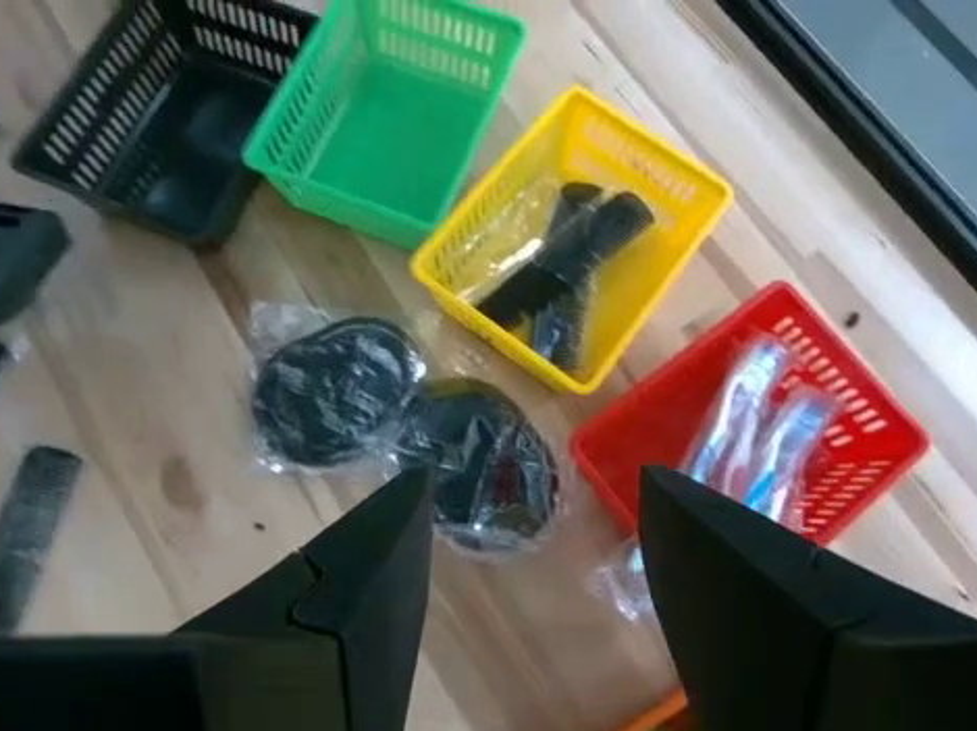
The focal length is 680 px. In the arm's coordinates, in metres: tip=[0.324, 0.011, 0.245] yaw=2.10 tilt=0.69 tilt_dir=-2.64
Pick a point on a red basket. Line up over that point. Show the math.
Red basket: pixel (641, 432)
Where the gripper would land: (491, 569)
Error right in the image ≈ 0.084 m
Error up in the image ≈ 0.074 m
Image right, in the arm's axes = (cos(yaw), sin(yaw)) = (cos(2.10), sin(2.10)) = (-0.505, 0.863)
Image up, in the arm's axes = (-sin(yaw), cos(yaw)) = (-0.863, -0.505)
Move = error right · image right + error up · image up = 0.084 · (-0.505, 0.863) + 0.074 · (-0.863, -0.505) = (-0.106, 0.035) m
Goal = tip + move = (0.324, 0.011) + (-0.106, 0.035) = (0.218, 0.046) m
Distance to move = √((-0.106)² + 0.035²) = 0.112 m
Already lined up (within 0.02 m)? 0.112 ≥ 0.02, so no
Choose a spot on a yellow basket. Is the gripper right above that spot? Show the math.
Yellow basket: pixel (585, 144)
Where the gripper would land: (491, 569)
Error right in the image ≈ 0.055 m
Error up in the image ≈ 0.243 m
Image right, in the arm's axes = (cos(yaw), sin(yaw)) = (cos(2.10), sin(2.10)) = (-0.505, 0.863)
Image up, in the arm's axes = (-sin(yaw), cos(yaw)) = (-0.863, -0.505)
Move = error right · image right + error up · image up = 0.055 · (-0.505, 0.863) + 0.243 · (-0.863, -0.505) = (-0.237, -0.075) m
Goal = tip + move = (0.324, 0.011) + (-0.237, -0.075) = (0.087, -0.064) m
Distance to move = √((-0.237)² + (-0.075)²) = 0.249 m
Lined up (within 0.02 m)? 0.249 ≥ 0.02, so no
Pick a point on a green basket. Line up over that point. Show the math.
Green basket: pixel (368, 133)
Where the gripper would land: (491, 569)
Error right in the image ≈ -0.077 m
Error up in the image ≈ 0.268 m
Image right, in the arm's axes = (cos(yaw), sin(yaw)) = (cos(2.10), sin(2.10)) = (-0.505, 0.863)
Image up, in the arm's axes = (-sin(yaw), cos(yaw)) = (-0.863, -0.505)
Move = error right · image right + error up · image up = -0.077 · (-0.505, 0.863) + 0.268 · (-0.863, -0.505) = (-0.192, -0.202) m
Goal = tip + move = (0.324, 0.011) + (-0.192, -0.202) = (0.132, -0.191) m
Distance to move = √((-0.192)² + (-0.202)²) = 0.279 m
Already lined up (within 0.02 m)? 0.279 ≥ 0.02, so no
